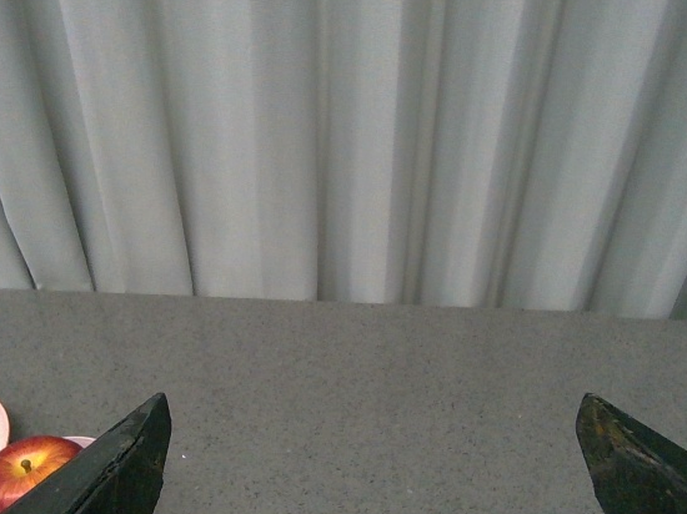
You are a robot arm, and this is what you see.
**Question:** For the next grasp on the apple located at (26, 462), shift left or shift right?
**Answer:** left

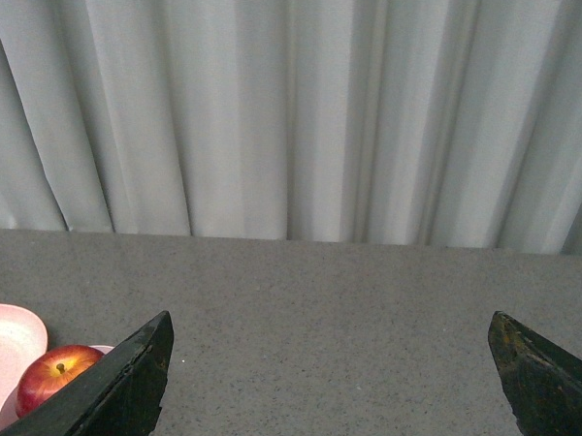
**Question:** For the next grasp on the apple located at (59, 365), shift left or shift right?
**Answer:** left

